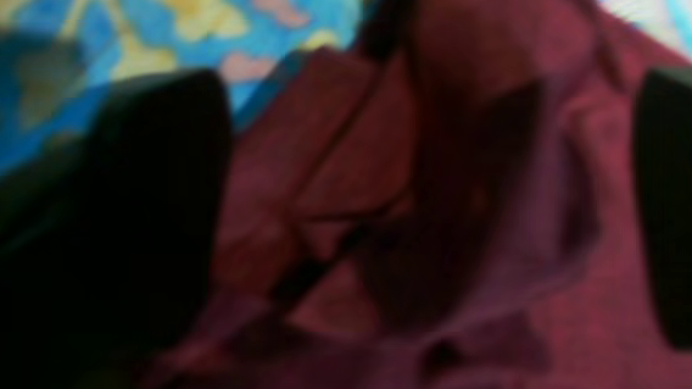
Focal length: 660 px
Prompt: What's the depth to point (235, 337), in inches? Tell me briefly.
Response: In camera coordinates, point (235, 337) has a depth of 5.7 inches.

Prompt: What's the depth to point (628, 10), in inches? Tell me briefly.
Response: In camera coordinates, point (628, 10) has a depth of 6.4 inches.

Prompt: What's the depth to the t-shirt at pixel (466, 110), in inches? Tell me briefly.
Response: In camera coordinates, the t-shirt at pixel (466, 110) has a depth of 4.9 inches.

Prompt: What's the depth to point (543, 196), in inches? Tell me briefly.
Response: In camera coordinates, point (543, 196) has a depth of 4.7 inches.

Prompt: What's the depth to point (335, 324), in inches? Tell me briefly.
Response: In camera coordinates, point (335, 324) has a depth of 5.2 inches.

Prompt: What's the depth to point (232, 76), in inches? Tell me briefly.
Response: In camera coordinates, point (232, 76) has a depth of 5.8 inches.

